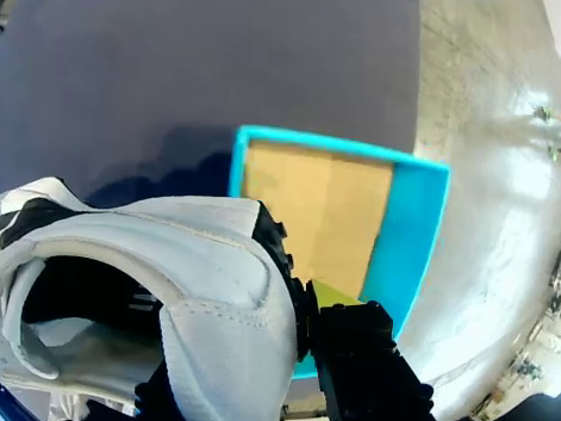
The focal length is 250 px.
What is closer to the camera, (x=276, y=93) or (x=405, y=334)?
(x=276, y=93)

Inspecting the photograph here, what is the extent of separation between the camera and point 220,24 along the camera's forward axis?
0.310 meters

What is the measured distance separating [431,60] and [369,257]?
151.8 centimetres

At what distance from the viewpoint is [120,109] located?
0.315 meters

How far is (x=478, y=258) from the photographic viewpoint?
180.4cm

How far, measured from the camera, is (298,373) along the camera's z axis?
14.02 inches

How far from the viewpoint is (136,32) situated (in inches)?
11.10

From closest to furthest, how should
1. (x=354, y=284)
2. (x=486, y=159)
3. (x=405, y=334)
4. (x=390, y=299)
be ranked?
(x=390, y=299)
(x=354, y=284)
(x=486, y=159)
(x=405, y=334)

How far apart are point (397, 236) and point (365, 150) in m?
0.213

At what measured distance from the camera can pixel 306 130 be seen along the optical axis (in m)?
0.387

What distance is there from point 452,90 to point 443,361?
10.171 ft

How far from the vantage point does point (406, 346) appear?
188.4cm

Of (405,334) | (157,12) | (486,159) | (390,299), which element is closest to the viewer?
(157,12)

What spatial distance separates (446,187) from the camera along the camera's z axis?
30.9cm

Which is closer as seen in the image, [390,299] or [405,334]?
[390,299]

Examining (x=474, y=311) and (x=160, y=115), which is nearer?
(x=160, y=115)

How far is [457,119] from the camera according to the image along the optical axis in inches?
53.37

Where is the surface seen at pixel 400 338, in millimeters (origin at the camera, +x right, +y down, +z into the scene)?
(1035, 1142, 1814)

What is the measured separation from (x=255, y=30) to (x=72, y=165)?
1.265 feet

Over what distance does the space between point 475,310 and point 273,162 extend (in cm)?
313.0

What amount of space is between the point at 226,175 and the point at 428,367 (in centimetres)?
324.5

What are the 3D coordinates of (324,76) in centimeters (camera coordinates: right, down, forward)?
(7.3, -22.0, 36.8)

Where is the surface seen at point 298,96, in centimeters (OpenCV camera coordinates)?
(2.8, -18.2, 36.9)
